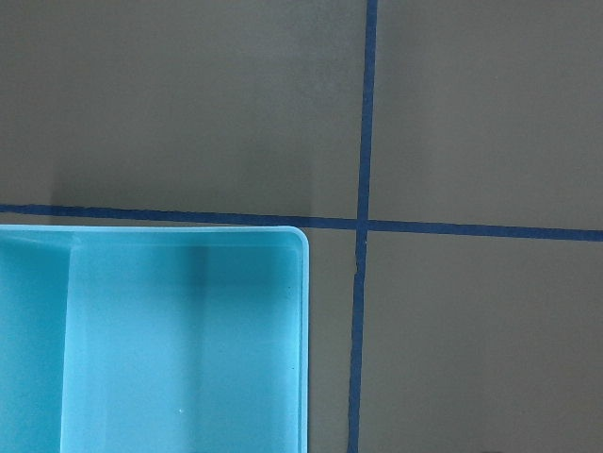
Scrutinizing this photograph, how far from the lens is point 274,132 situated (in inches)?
16.99

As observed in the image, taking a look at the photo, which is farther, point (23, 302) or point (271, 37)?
point (271, 37)

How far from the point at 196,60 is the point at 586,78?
1.268ft

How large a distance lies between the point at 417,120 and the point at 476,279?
0.164 metres

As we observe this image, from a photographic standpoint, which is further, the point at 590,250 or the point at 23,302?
the point at 590,250

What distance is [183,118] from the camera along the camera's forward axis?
0.435 meters

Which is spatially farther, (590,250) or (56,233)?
(590,250)

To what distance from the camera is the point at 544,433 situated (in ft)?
1.318

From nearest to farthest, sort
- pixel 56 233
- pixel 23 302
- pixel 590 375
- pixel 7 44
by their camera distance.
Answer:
pixel 56 233
pixel 23 302
pixel 590 375
pixel 7 44

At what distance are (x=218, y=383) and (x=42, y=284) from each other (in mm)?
182

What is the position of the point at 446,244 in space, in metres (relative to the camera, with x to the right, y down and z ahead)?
(0.138, 0.019, 0.418)

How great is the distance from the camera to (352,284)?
0.418m

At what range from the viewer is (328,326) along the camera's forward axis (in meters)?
0.416

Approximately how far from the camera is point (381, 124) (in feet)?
1.408

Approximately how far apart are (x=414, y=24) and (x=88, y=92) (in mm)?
335

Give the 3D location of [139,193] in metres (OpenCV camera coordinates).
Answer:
(-0.161, -0.031, 0.431)

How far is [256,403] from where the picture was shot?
410mm

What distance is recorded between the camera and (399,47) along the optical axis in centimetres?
43.4

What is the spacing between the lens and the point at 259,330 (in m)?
0.415

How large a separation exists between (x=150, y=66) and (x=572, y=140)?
42.3cm

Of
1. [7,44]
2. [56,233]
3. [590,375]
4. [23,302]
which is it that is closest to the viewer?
[56,233]

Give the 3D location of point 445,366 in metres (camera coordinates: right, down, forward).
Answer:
(0.134, 0.133, 0.409)

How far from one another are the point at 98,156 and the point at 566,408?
20.06 inches
